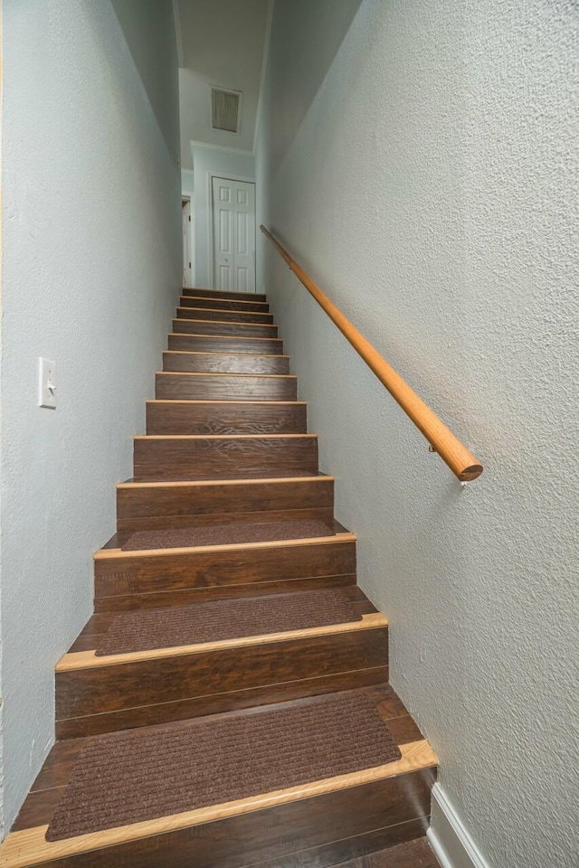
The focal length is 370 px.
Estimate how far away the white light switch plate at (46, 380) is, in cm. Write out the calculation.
Endpoints: (47, 359), (47, 409)
Real span ≈ 12.1 cm
Apparent span = 409 - 359 = 50 px
Depth = focal length · real span / apparent span = 370 · 12.1 / 50 = 89.5 cm
